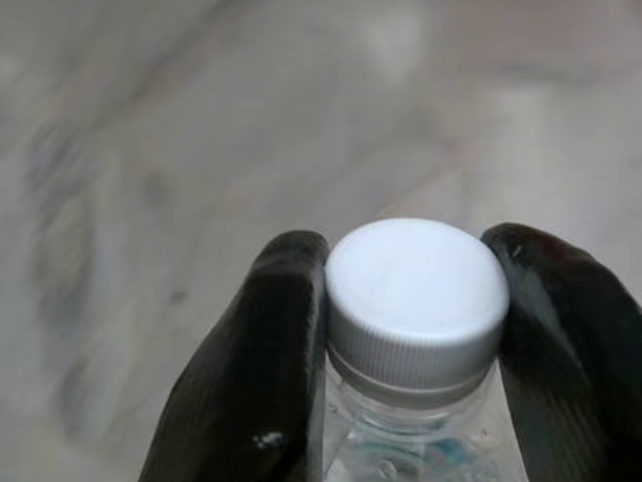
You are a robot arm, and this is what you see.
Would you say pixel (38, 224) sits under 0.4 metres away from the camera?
no
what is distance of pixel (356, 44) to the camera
0.833 metres
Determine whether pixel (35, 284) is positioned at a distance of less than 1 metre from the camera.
yes
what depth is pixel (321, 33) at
0.834 metres
